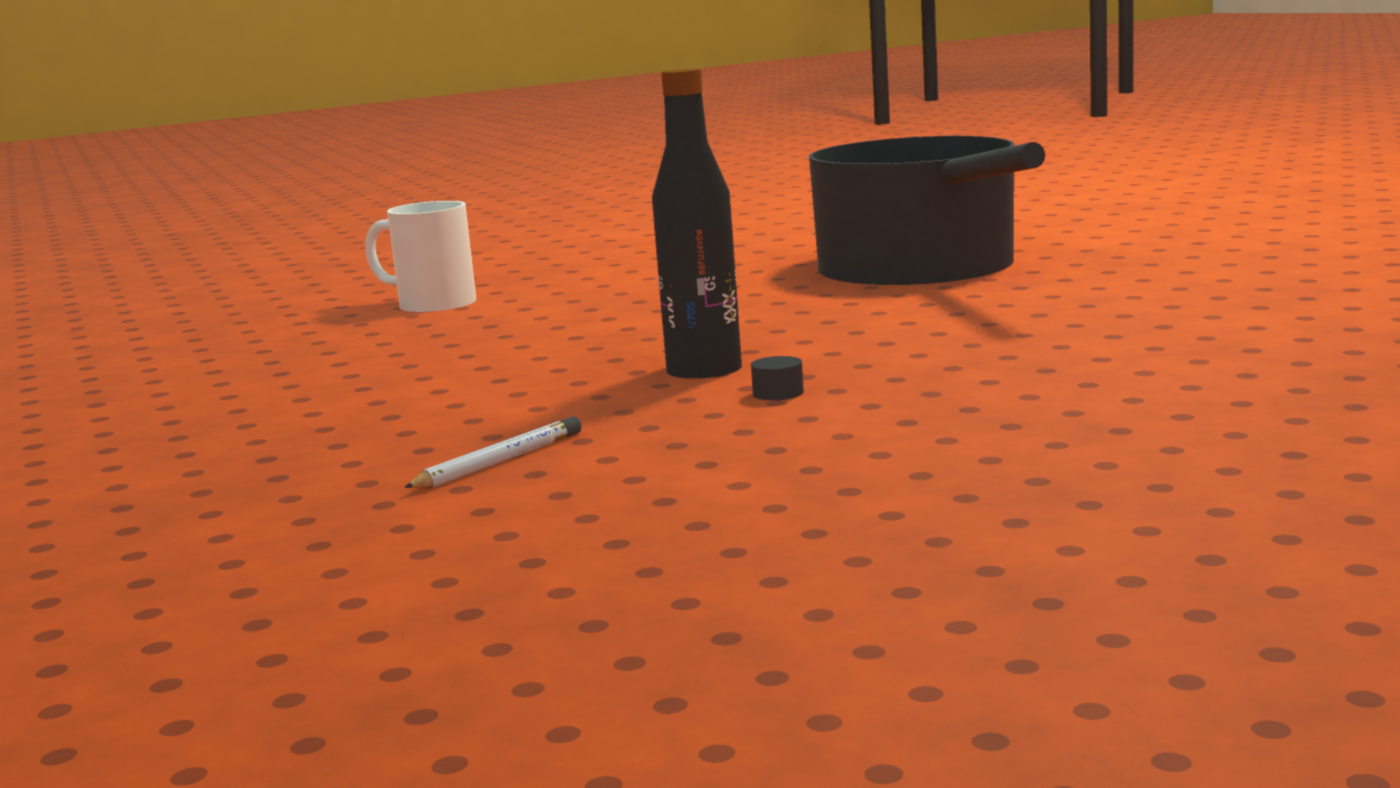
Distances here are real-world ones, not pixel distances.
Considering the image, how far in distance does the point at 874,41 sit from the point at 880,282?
1.381 meters

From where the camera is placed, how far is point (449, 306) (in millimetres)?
1526

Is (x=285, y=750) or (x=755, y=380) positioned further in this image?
(x=755, y=380)

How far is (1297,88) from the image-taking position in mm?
2848

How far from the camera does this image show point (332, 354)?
4.517 ft

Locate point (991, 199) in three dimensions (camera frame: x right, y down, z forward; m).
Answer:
(0.274, -0.183, 1.473)

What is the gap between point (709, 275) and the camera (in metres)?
1.183

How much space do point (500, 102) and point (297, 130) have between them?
1.816ft

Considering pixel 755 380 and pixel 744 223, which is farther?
pixel 744 223

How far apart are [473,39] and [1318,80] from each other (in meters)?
2.275

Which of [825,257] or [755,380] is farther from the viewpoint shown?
[825,257]

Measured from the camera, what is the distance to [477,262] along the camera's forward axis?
176.3 centimetres

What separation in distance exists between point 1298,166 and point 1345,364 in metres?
0.960

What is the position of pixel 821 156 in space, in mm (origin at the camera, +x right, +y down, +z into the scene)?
(123, -240, 1583)

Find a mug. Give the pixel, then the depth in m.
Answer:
(427, 255), 1.508 m

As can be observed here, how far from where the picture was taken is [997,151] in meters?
1.329

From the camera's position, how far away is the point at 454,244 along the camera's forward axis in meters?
1.517

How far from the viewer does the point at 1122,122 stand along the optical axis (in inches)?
100.67

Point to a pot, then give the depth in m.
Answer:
[917, 208], 1.451 m
